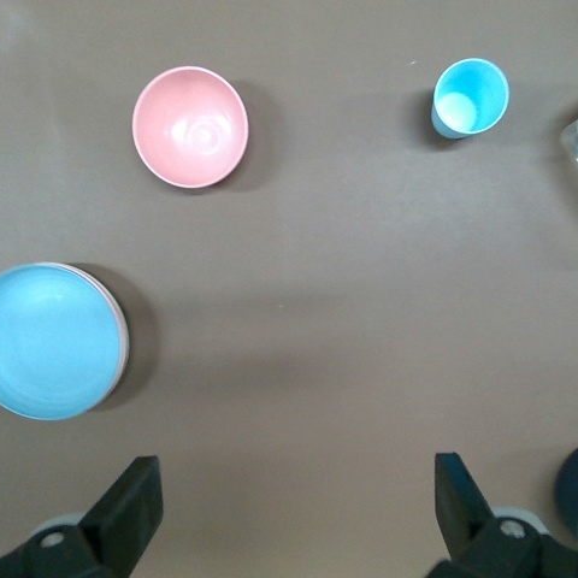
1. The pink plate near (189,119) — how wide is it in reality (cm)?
13.9 cm
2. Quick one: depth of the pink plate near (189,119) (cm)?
58.1 cm
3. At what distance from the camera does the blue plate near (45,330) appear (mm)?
599 mm
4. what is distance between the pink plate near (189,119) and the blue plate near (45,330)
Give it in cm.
32.9 cm
